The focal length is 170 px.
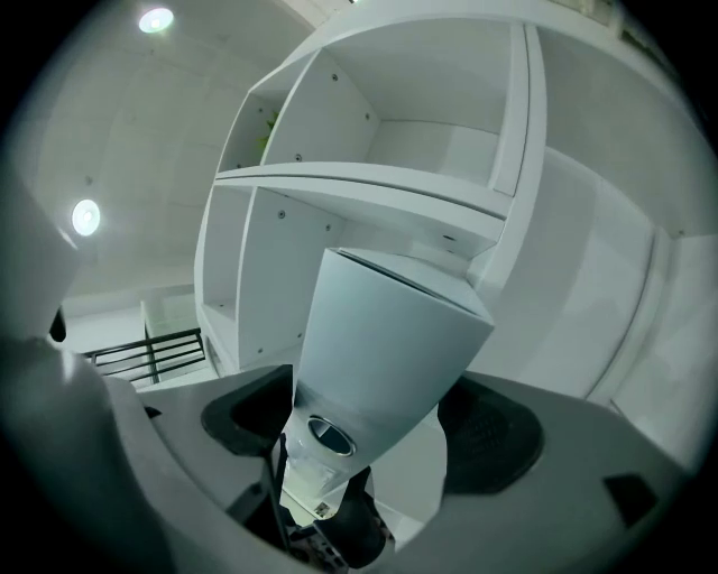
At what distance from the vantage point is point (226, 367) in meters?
0.344

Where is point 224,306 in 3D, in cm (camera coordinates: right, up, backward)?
(-46.9, -6.6, -49.1)

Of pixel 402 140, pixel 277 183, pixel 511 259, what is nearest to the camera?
pixel 511 259

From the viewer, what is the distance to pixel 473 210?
9.1cm

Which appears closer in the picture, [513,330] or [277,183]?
[277,183]

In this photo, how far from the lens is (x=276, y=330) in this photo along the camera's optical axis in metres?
0.381

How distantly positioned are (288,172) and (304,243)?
0.592ft

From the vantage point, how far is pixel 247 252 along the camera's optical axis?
250 millimetres

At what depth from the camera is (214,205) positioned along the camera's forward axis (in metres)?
0.368

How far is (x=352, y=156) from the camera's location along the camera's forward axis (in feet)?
1.080

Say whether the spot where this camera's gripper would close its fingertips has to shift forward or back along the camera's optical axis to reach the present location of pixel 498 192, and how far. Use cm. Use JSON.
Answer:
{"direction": "back", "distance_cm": 2.5}

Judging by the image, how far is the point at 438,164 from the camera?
0.944 feet

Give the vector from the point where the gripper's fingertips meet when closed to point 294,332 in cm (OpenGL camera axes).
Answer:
(-17.5, -7.1, -33.3)

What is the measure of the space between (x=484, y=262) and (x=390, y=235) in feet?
0.828

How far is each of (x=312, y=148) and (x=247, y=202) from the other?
32.6 centimetres

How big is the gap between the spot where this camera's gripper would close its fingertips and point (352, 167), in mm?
160

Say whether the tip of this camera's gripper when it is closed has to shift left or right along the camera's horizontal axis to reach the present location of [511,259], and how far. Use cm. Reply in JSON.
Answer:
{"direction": "right", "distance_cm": 9.8}

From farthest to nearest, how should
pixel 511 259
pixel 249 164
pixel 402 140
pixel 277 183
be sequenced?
pixel 249 164, pixel 402 140, pixel 277 183, pixel 511 259

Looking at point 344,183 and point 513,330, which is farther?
point 513,330

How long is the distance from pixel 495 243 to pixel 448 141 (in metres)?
0.344

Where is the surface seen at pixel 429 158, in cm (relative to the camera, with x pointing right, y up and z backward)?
(14.5, 27.4, -29.4)

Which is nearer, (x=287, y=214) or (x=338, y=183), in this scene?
(x=338, y=183)

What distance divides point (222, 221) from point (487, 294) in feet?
2.028

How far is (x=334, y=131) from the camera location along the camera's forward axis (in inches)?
10.29

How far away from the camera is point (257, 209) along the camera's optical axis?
9.09 inches

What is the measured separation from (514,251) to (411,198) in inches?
3.02

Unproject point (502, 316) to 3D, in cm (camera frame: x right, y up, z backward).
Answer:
(27.3, -5.7, -27.1)
